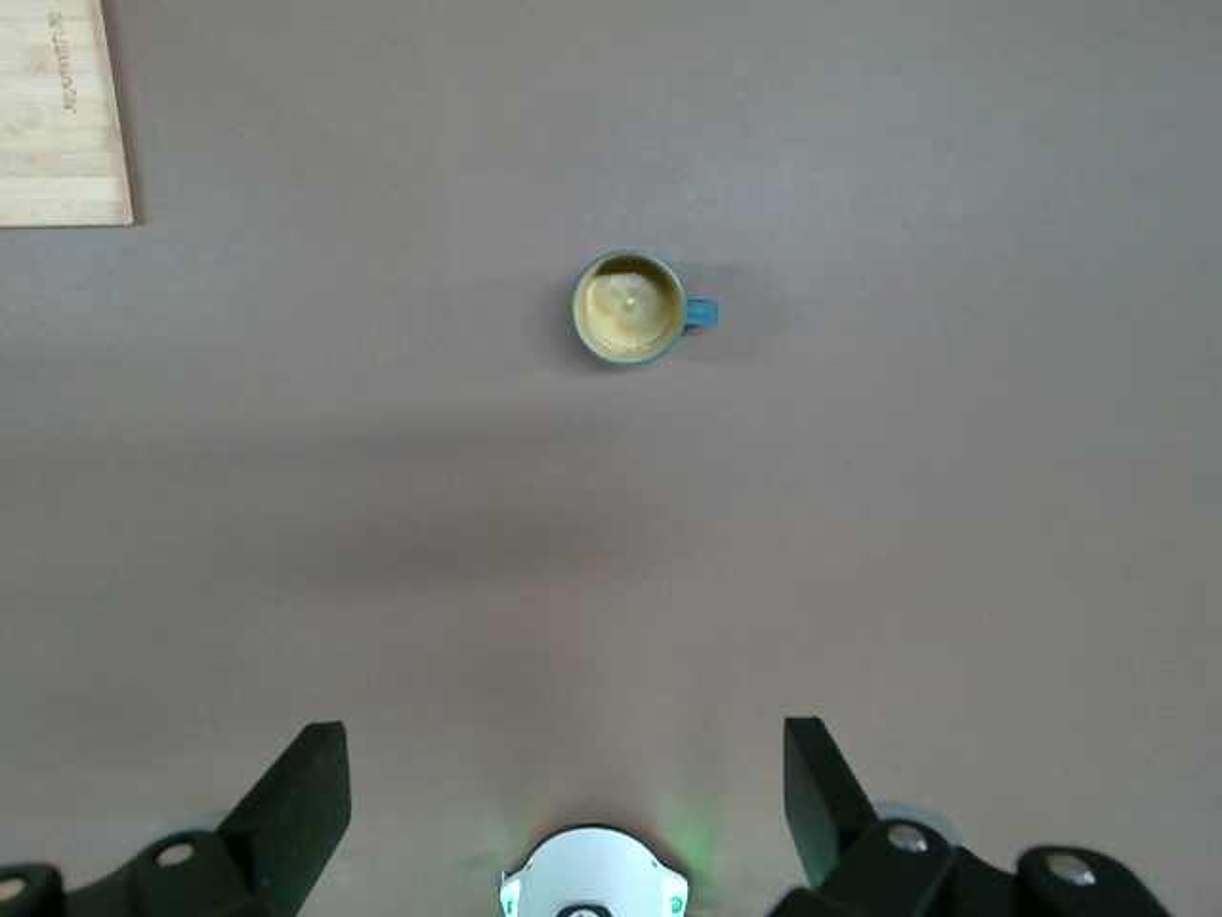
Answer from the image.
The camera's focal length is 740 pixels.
**Question:** From this photo, how wide is the cup, in m? Roughly is fine. Return JSON.
**Answer:** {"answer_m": 0.09}

**Question:** For the log: distance between the cup @ (634, 310) and the board @ (62, 138), in m? Roughly is fine. Return JSON.
**Answer:** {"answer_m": 0.48}

